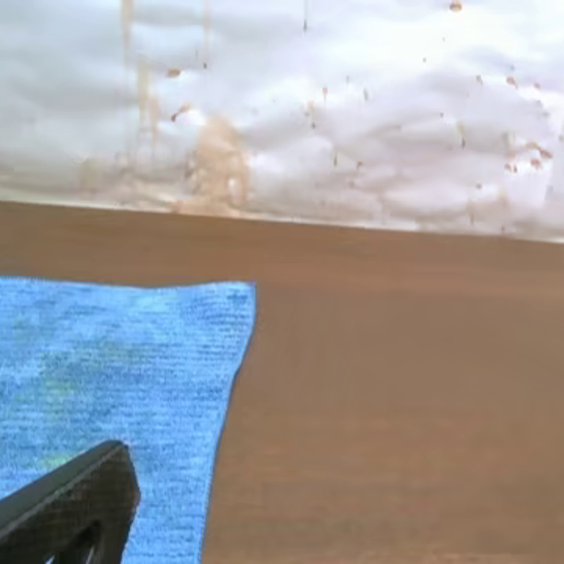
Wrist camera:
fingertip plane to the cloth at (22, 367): 7.8in
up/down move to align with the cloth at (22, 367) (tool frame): down by 5.2in
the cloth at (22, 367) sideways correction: left by 9.5in
